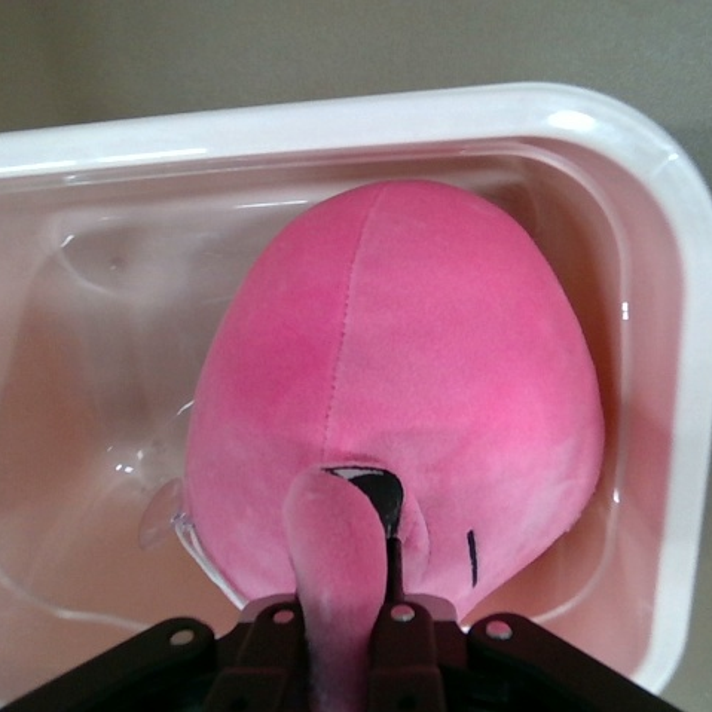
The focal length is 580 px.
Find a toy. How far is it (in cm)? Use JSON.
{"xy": [399, 356], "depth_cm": 17.1}
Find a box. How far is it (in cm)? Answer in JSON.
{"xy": [85, 253], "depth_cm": 30.8}
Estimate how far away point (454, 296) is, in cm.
18.1
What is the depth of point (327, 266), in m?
0.184
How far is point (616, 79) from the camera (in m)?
0.266
